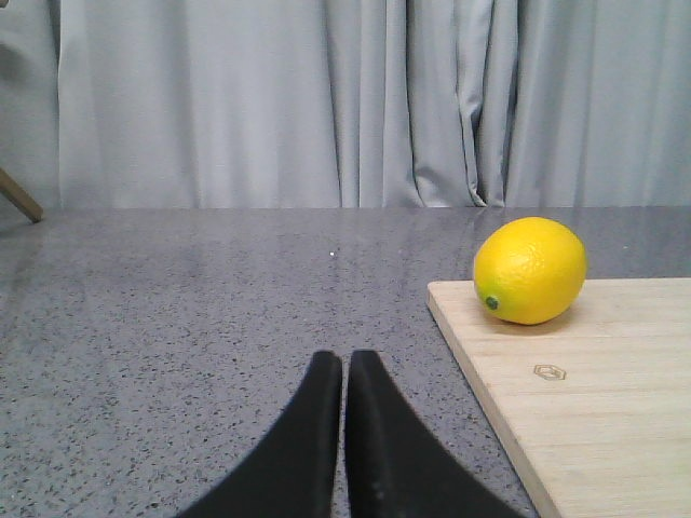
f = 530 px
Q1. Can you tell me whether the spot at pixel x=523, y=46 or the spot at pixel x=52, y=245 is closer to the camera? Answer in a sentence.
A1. The spot at pixel x=52, y=245 is closer to the camera.

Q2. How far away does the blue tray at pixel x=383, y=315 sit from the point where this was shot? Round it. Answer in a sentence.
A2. I can't see the blue tray here.

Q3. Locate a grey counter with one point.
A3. x=216, y=313

